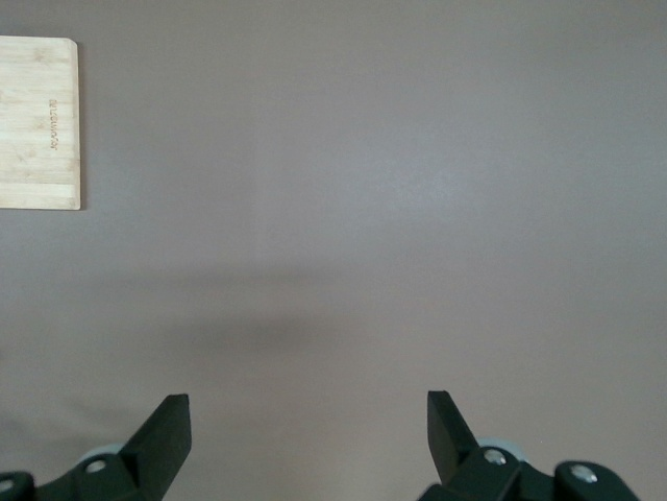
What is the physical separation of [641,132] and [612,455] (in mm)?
485

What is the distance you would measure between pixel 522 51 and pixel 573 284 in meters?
0.344

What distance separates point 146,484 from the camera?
0.118 metres

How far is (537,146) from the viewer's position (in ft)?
1.894

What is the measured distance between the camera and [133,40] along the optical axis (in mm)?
573

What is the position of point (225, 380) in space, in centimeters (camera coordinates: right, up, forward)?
(-16.8, -19.5, 61.1)

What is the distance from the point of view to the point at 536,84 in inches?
22.45

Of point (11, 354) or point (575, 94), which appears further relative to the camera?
point (11, 354)

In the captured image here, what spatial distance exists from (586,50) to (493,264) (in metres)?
0.329

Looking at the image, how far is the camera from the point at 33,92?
0.569 m

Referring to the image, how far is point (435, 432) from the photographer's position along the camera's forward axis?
14.1 centimetres

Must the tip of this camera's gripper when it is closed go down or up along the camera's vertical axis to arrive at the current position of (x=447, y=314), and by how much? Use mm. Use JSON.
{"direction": "down", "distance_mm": 33}

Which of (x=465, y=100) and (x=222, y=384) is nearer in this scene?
(x=465, y=100)

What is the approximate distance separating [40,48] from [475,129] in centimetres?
62.9

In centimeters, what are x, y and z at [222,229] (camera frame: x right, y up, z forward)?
(-16.7, 3.4, 59.3)

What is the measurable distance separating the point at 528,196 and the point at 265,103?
404 millimetres

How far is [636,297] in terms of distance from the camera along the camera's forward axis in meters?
0.592

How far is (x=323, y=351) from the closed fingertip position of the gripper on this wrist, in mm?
450

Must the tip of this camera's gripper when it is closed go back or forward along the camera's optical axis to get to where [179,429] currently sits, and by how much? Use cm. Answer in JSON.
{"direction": "back", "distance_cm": 2.3}

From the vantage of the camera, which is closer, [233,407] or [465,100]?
[465,100]

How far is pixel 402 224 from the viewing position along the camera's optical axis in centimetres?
58.9

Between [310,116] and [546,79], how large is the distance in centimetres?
34.1

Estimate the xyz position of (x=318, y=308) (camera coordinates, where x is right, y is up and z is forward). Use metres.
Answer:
(-0.026, -0.083, 0.600)

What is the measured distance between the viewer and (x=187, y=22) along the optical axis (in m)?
0.571

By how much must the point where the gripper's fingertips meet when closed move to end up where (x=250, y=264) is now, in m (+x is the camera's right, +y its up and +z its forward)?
(-0.115, 0.041, 0.433)
